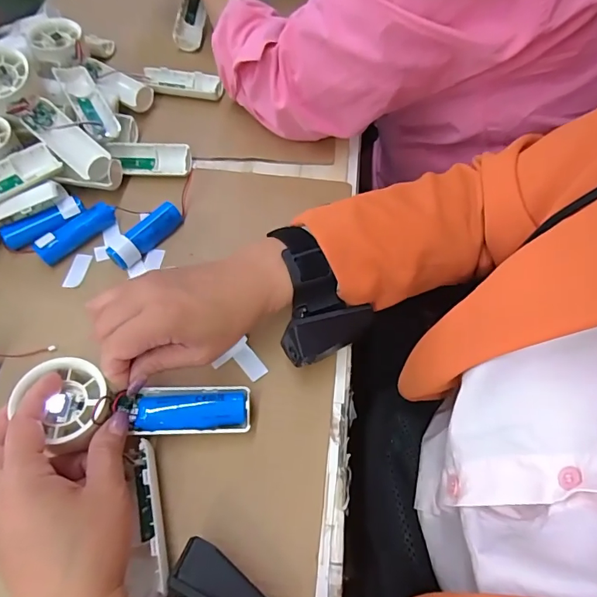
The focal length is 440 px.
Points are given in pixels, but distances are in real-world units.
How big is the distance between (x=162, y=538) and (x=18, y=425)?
107 millimetres

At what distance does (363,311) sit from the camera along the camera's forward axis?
13.32 inches

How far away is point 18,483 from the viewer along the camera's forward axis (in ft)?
0.745

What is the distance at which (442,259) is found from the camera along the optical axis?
1.118 feet

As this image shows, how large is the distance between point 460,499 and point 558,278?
0.136 m

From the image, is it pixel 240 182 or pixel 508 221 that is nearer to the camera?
pixel 508 221

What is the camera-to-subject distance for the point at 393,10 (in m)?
0.316

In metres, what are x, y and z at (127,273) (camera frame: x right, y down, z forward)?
(-0.151, -0.022, 0.389)

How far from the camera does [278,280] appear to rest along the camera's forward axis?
0.312 m

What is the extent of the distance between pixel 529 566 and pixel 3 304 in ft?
1.346

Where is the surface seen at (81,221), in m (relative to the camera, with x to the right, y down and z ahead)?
(-0.193, -0.069, 0.392)

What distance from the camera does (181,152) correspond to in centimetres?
44.2

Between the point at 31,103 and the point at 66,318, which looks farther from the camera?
the point at 31,103

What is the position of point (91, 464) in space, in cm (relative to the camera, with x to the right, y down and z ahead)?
(-12.2, 9.8, 25.9)

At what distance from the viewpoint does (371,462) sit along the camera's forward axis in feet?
1.353

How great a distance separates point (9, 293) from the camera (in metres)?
0.377

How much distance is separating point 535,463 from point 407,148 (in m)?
0.368

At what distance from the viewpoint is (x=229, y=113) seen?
49.9cm

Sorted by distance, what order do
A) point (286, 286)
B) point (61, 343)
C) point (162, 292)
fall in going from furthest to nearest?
1. point (61, 343)
2. point (286, 286)
3. point (162, 292)

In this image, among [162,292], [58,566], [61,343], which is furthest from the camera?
[61,343]

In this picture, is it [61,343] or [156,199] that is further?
[156,199]

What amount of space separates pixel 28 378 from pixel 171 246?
0.568 feet
